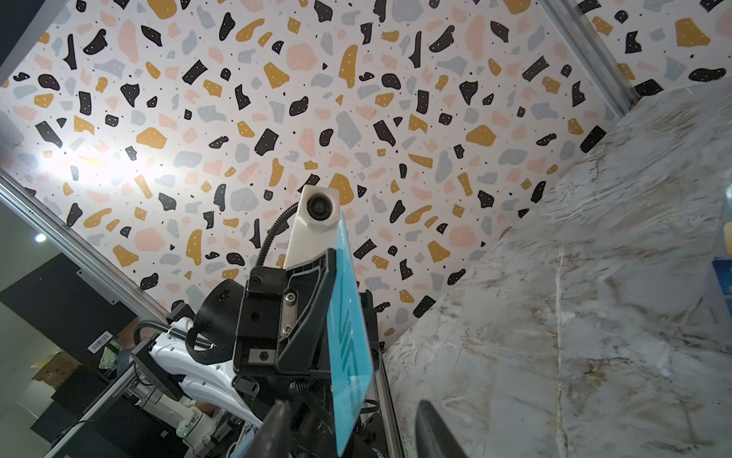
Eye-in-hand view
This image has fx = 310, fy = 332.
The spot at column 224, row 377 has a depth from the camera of 340 millimeters.
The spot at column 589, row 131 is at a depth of 689 millimeters.
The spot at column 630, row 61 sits 615 millimeters from the camera.
